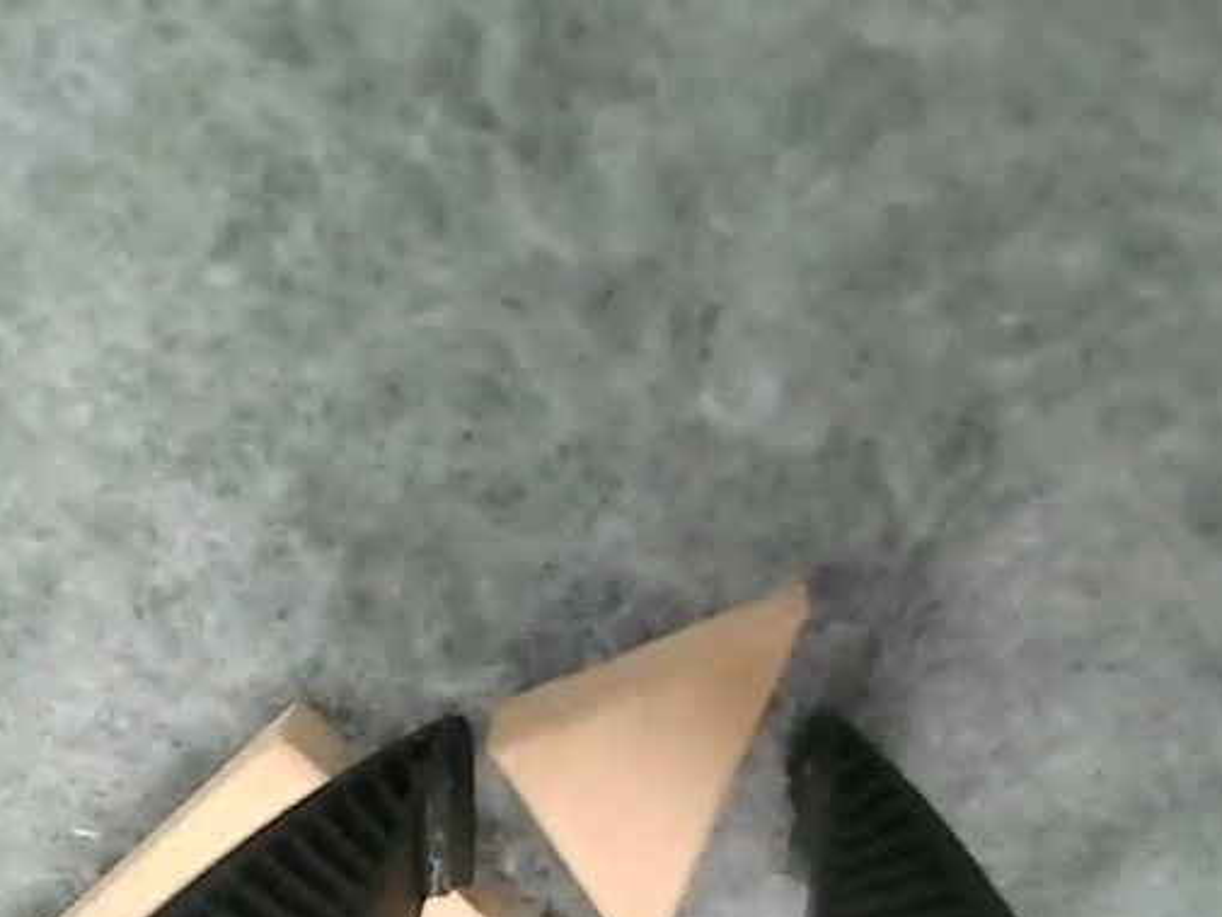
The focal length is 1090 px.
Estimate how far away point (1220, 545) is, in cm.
10.5
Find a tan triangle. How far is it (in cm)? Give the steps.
Location: (661, 707)
Opposite edges: (523, 693), (731, 783)
Apparent span = sqrt((731 - 523)**2 + (783 - 693)**2) = 227 px
True span ~ 2.4 cm
Depth = focal length * true span / apparent span = 1090 * 2.4 / 227 = 11.5 cm
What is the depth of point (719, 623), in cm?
11.2
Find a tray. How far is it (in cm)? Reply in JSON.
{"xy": [218, 823], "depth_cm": 12.0}
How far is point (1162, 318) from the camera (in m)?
0.10
